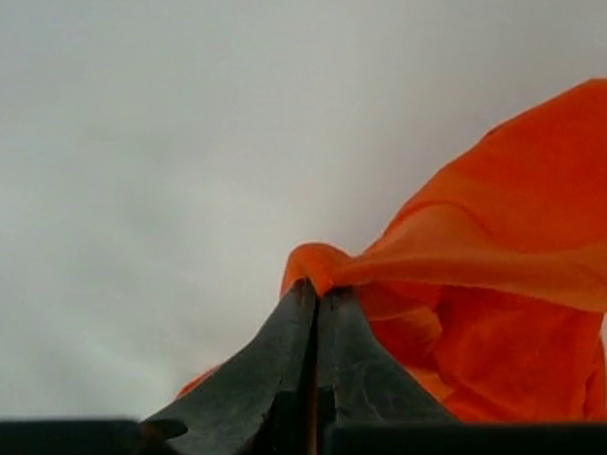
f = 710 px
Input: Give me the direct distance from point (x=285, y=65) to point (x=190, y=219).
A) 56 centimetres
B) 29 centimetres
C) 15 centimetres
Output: C
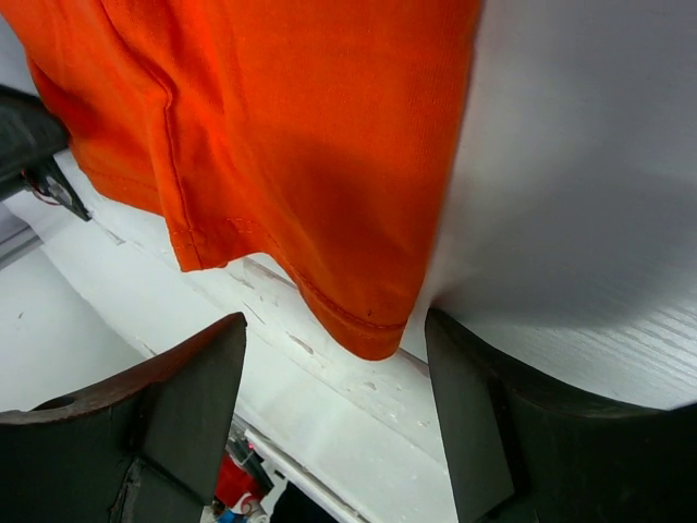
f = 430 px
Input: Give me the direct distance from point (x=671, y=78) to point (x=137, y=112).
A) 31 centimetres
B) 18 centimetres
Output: B
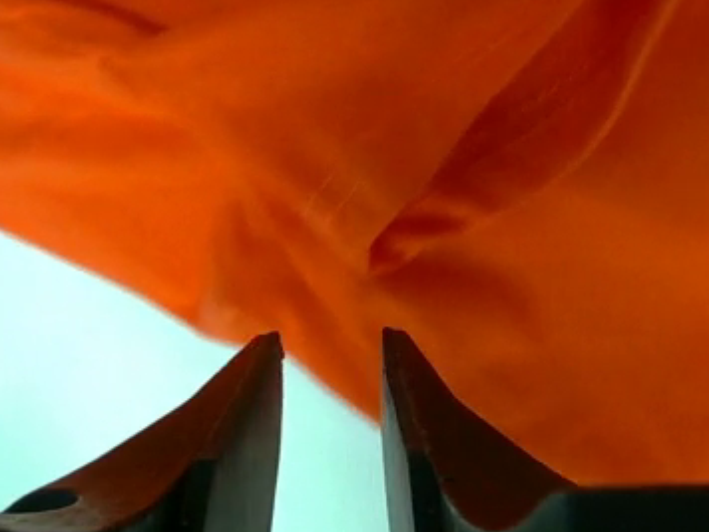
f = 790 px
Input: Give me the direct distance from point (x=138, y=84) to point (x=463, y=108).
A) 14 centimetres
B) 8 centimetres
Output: B
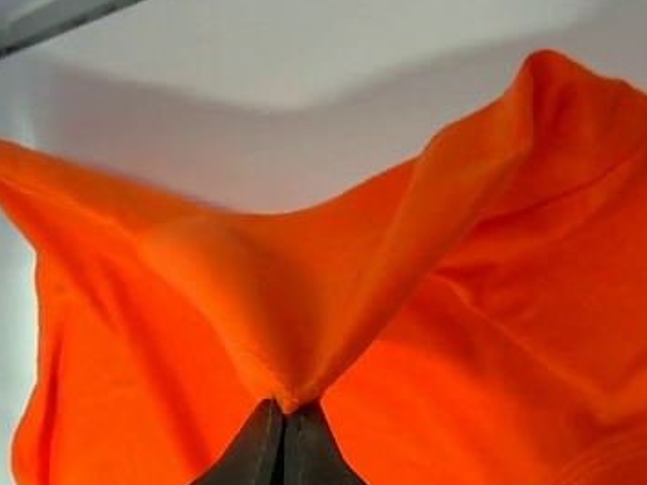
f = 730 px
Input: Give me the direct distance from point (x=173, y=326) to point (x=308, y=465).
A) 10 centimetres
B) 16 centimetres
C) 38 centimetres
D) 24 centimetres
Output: C
